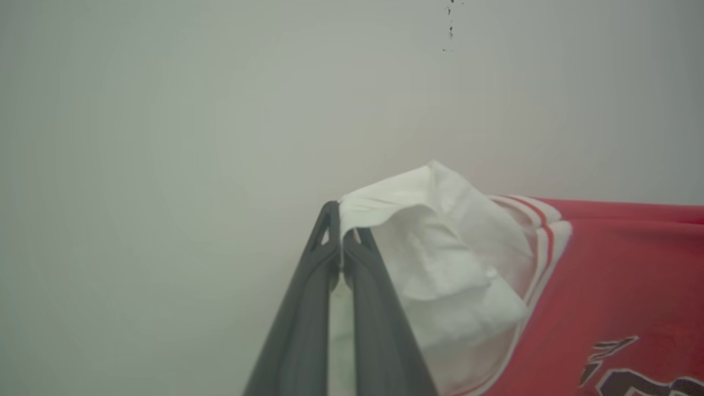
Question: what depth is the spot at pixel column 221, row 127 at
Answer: I'd estimate 10.9 in.

